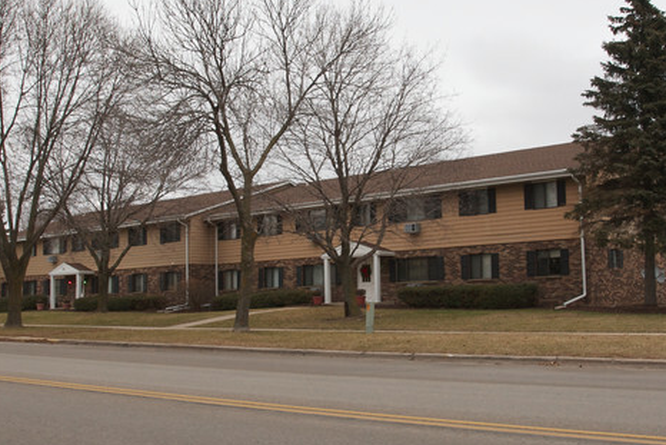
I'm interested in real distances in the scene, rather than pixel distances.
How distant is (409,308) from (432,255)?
307 centimetres

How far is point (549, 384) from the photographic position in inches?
433

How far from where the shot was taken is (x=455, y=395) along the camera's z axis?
9783mm

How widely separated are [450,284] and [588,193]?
26.9ft

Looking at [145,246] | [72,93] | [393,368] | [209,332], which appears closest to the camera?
[393,368]

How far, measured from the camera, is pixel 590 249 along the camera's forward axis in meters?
28.8

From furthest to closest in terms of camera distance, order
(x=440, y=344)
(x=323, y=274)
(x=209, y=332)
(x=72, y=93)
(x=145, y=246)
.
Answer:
(x=145, y=246) > (x=323, y=274) > (x=72, y=93) > (x=209, y=332) > (x=440, y=344)

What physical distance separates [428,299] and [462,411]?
22.6 m

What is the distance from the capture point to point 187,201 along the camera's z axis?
45.6 meters

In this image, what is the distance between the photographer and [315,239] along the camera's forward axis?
25985mm

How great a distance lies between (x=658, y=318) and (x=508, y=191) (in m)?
9.96

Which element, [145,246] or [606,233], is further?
[145,246]

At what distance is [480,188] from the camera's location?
31.4 metres

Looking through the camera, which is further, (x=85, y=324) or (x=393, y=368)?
(x=85, y=324)

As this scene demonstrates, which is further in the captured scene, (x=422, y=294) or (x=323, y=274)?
(x=323, y=274)

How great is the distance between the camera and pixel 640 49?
2471cm

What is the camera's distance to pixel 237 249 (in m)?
41.2

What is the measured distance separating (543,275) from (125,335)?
16.3m

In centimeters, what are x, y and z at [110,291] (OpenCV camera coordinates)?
(-1398, 432, 4730)

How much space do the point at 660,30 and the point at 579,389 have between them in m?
18.8

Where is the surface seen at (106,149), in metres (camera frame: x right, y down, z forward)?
(-9.12, -2.94, 30.30)

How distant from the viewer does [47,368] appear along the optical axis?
46.5 feet

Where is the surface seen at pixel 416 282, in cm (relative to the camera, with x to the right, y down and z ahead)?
(379, 272, 3356)
